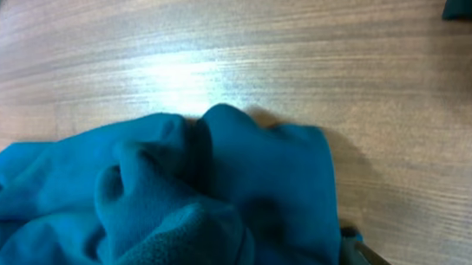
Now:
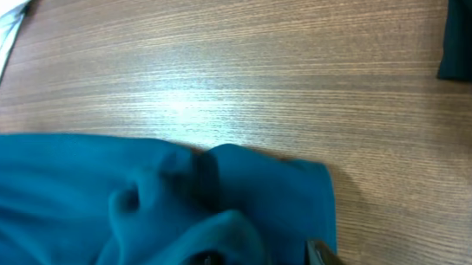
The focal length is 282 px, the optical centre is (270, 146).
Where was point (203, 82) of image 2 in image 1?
[193, 43]
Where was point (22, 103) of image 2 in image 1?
[12, 79]
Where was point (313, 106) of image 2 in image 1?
[309, 59]
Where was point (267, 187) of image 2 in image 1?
[264, 148]
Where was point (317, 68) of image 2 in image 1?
[312, 18]
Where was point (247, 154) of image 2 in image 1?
[242, 115]
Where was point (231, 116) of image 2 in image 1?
[224, 77]
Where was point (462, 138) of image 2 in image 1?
[468, 83]
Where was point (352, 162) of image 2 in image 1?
[352, 117]
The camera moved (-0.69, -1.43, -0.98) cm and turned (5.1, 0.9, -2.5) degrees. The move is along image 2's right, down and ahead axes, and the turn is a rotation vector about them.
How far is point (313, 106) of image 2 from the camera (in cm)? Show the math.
Match in image 1: (309, 59)
Lens distortion: small
Without the rotation = (309, 59) rotated by (-5.1, -0.9, 2.5) degrees = (307, 88)
Parallax in y = 88 - 106 = -18 px
Pixels from centre = 88 - 146 = -58 px
Depth = (focal length × move down - pixels from centre × move ahead) / parallax = (282 × (-1.43) - (-58) × (-0.98)) / (-18) = (-403.26 - 56.84) / (-18) = -460.1 / (-18) = 25.6 cm
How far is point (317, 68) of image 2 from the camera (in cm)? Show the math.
Match in image 1: (312, 18)
Lens distortion: small
Without the rotation = (312, 18) rotated by (-5.1, -0.9, 2.5) degrees = (311, 49)
Parallax in y = 49 - 68 = -19 px
Pixels from centre = 49 - 146 = -97 px
Depth = (focal length × move down - pixels from centre × move ahead) / parallax = (282 × (-1.43) - (-97) × (-0.98)) / (-19) = (-403.26 - 95.06) / (-19) = -498.32 / (-19) = 26.2 cm
